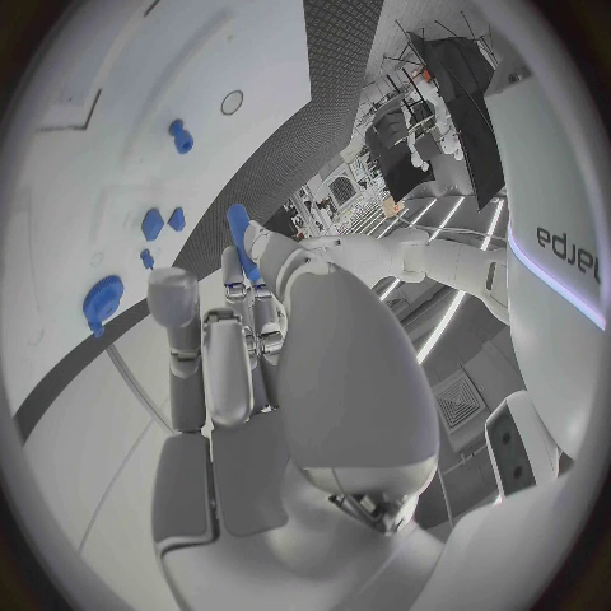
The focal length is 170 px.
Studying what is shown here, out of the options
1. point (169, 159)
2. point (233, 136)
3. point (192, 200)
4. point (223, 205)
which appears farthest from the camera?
point (223, 205)

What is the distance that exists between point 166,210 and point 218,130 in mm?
89

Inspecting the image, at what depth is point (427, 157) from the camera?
5.286 ft

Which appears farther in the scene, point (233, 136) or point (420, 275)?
point (420, 275)

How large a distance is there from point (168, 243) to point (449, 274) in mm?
562

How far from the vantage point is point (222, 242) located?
407mm

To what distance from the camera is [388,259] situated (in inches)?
14.44

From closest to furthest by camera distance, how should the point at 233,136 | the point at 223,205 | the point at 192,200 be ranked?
the point at 233,136
the point at 192,200
the point at 223,205

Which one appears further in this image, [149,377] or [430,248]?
[149,377]

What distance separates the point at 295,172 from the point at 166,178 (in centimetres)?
34.6

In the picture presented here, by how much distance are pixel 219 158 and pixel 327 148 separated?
34.4 cm

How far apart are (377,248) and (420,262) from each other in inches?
5.20

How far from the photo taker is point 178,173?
120mm

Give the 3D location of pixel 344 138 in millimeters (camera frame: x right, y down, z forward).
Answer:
(126, -375, 387)

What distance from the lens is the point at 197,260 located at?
362 millimetres

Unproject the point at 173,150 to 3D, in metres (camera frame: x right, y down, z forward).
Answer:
(-0.102, -0.100, 0.095)

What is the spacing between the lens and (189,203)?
170 mm

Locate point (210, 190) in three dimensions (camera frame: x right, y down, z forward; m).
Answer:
(-0.116, -0.119, 0.188)

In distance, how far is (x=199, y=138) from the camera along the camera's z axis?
0.106m

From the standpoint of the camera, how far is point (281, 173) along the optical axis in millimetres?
334

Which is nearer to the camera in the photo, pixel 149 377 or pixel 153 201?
pixel 153 201

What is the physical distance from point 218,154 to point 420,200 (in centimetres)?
466.1

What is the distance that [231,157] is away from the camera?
0.164m
